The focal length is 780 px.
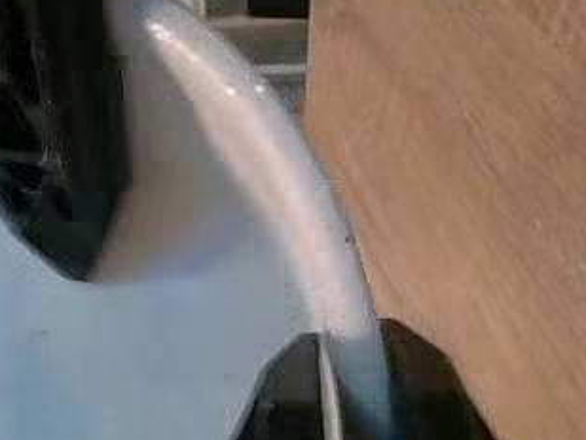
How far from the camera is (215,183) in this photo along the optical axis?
10.8 centimetres

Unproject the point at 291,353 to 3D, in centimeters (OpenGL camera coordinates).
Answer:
(0.0, -1.5, -8.9)

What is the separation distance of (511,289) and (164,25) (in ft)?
0.635

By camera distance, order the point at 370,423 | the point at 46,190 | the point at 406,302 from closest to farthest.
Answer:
the point at 370,423
the point at 46,190
the point at 406,302

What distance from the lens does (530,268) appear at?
249mm

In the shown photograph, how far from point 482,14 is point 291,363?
20.5 cm

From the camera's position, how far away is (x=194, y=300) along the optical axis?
12.0 cm

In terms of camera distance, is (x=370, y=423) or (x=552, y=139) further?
(x=552, y=139)

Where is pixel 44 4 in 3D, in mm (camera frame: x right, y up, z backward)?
(-31, 27, -95)

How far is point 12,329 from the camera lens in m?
0.138

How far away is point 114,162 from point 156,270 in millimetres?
19

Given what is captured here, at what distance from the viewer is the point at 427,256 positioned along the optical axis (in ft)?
1.083

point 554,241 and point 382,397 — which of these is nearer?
point 382,397

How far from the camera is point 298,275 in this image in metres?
0.093

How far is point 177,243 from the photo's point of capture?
0.118 metres

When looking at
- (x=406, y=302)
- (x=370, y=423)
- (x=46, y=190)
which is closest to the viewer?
(x=370, y=423)

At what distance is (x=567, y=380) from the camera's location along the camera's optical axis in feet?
0.770

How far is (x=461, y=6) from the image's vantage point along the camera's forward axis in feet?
0.899

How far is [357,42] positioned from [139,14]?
0.985ft

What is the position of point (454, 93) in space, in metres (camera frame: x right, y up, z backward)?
(0.060, 0.047, -0.287)

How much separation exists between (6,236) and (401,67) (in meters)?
0.231

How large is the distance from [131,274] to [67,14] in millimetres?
44
